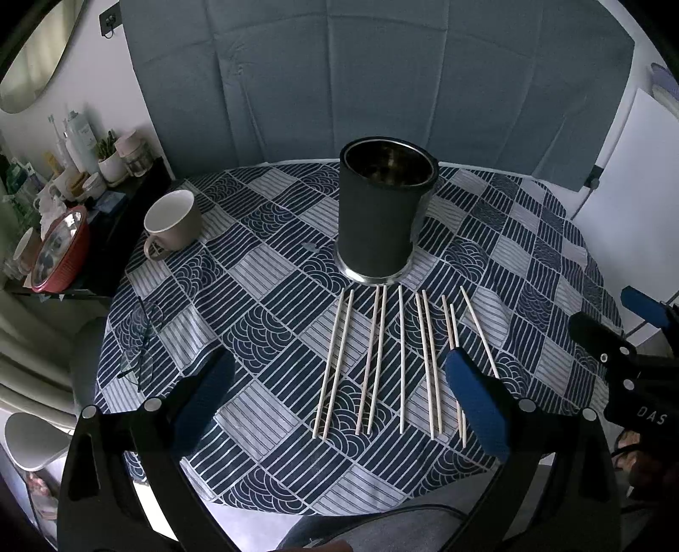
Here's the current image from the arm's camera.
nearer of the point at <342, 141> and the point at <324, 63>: The point at <324, 63>
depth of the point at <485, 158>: 51 centimetres
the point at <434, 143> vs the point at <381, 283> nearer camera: The point at <381, 283>
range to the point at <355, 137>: 48 centimetres
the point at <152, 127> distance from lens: 39 centimetres
